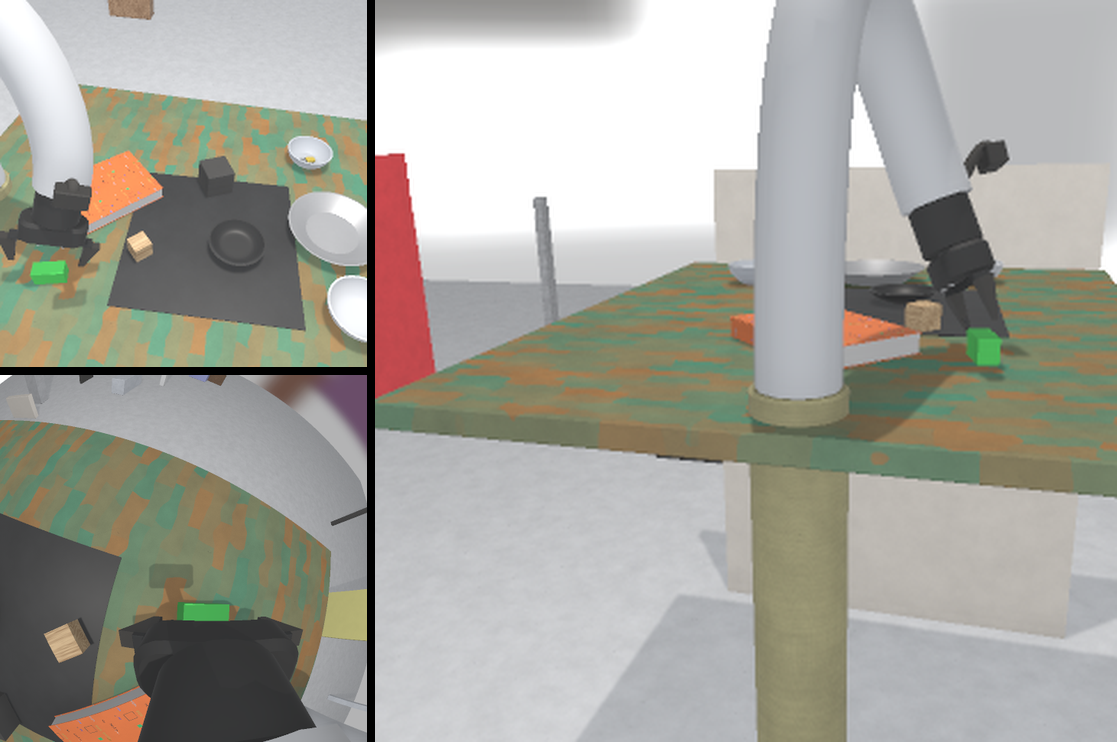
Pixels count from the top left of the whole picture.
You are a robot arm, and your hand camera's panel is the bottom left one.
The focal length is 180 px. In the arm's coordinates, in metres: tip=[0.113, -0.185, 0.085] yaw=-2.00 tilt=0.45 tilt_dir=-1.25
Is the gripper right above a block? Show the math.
Block: at (203, 611)
Where the gripper would land: (207, 619)
Offset right in the image ≈ -0.005 m
Offset up in the image ≈ 0.008 m
Image right, in the arm's axes = (cos(yaw), sin(yaw)) = (cos(-2.00), sin(-2.00)) = (-0.416, -0.909)
Image up, in the arm's axes = (-sin(yaw), cos(yaw)) = (0.909, -0.416)
Move = offset right × image right + offset up × image up = -0.005 × (-0.416, -0.909) + 0.008 × (0.909, -0.416) = (0.009, 0.001) m
Target = tip + move = (0.113, -0.185) + (0.009, 0.001) = (0.122, -0.184) m
Distance to move = √(0.009² + 0.001²) = 0.009 m
Lined up (within 0.02 m)? 0.009 < 0.02, so yes
